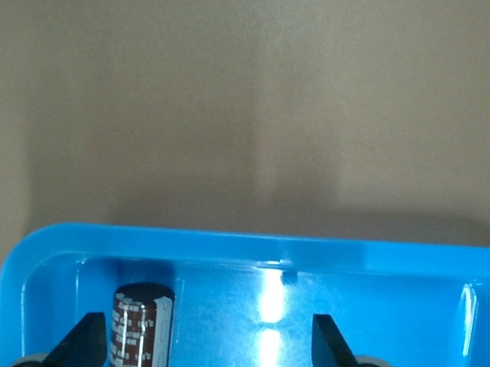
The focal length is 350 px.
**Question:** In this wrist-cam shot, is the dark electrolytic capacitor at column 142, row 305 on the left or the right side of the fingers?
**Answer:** Left

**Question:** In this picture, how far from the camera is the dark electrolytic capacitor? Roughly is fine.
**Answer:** 6 inches

